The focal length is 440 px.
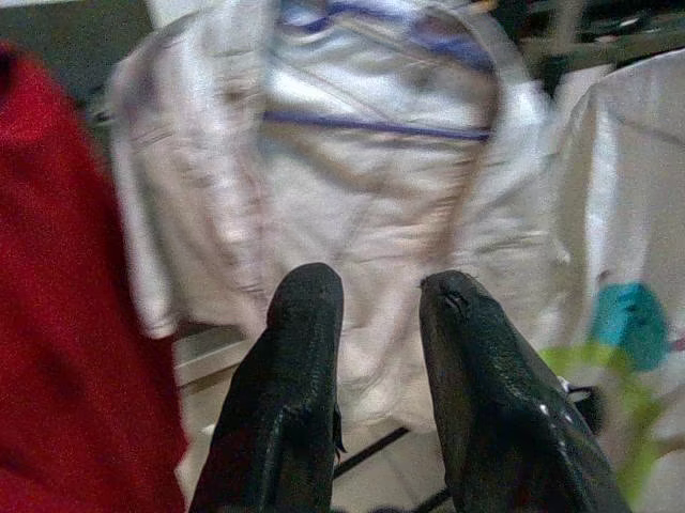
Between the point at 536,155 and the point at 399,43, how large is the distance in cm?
11.6

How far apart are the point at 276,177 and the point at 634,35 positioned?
97.4 centimetres

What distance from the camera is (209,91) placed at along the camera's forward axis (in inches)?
10.97

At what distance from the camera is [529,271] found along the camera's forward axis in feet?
1.16

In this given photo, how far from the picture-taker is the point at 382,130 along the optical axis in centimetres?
30.3

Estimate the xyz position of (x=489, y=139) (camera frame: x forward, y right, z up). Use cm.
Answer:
(27.4, 9.2, 7.4)

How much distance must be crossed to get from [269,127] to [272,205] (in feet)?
0.24

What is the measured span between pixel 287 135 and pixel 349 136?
48 mm

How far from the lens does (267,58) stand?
280 millimetres

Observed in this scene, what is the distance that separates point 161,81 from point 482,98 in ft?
0.67

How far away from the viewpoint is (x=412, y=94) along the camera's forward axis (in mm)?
284

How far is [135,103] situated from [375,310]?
239mm

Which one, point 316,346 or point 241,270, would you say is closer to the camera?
point 316,346

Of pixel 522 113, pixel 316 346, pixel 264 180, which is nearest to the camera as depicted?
pixel 316 346

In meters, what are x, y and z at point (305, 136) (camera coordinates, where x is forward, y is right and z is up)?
(0.322, -0.029, 0.089)

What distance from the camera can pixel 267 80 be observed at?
0.29 metres

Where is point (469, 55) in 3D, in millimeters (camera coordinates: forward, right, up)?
(265, 77, 124)

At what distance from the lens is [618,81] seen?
36.6 centimetres

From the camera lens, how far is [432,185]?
304 millimetres

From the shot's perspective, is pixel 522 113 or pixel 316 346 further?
pixel 522 113

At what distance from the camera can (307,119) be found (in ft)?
1.01

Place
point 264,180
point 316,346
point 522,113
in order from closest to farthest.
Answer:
point 316,346 < point 522,113 < point 264,180

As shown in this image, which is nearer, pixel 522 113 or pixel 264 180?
pixel 522 113
